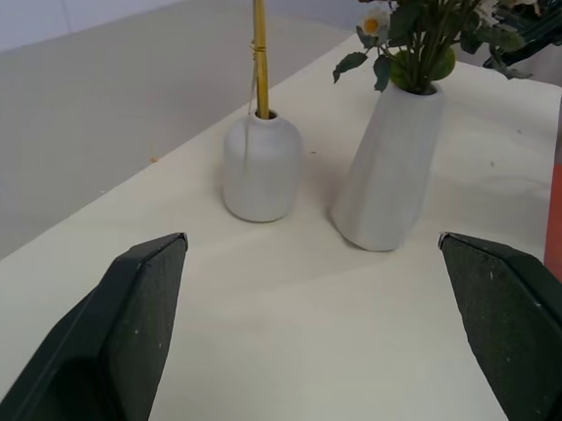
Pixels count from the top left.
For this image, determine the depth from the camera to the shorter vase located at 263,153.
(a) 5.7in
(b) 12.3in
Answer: b
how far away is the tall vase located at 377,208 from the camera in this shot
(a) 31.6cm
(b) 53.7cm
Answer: a
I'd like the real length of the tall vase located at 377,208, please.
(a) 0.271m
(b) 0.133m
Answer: b
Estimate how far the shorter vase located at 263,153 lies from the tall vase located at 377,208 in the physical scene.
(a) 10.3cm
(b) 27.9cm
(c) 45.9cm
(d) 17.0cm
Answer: a
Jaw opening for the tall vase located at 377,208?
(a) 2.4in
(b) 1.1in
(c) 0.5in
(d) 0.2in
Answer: a
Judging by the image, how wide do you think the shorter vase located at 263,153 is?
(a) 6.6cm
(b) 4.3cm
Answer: a
